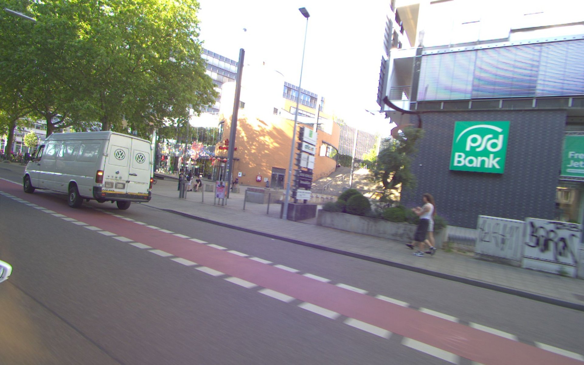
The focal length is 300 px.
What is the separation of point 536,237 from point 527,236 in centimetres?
20

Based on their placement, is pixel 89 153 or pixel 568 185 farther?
pixel 568 185

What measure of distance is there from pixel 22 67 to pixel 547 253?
3166 centimetres

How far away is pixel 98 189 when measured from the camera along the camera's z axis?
9.26 metres

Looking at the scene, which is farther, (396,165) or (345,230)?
(345,230)

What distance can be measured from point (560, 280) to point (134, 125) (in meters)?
27.4

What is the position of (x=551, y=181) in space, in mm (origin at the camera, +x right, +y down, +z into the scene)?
(12597, -449, 14639)

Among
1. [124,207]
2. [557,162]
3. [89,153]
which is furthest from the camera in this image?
[557,162]

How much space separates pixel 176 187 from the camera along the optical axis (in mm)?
28532

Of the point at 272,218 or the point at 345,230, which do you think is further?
the point at 272,218

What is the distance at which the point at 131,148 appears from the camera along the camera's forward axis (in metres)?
9.83

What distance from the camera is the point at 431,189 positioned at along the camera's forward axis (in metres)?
17.3

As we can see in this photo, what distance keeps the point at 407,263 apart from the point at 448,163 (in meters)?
11.1

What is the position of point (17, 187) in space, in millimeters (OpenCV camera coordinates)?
(-12959, -160, 14082)

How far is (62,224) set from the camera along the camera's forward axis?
24.6 feet

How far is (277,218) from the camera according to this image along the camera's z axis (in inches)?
536

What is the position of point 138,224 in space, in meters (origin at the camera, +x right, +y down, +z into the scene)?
(-4.57, 0.97, 8.86)

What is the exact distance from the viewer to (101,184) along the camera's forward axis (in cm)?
920

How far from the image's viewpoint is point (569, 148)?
48.6 feet

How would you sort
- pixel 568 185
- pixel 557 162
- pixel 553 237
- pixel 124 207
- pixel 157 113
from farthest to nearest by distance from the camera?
1. pixel 157 113
2. pixel 568 185
3. pixel 557 162
4. pixel 124 207
5. pixel 553 237

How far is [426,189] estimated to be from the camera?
57.1ft

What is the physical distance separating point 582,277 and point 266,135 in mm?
41548

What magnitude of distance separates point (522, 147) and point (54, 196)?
72.3 feet
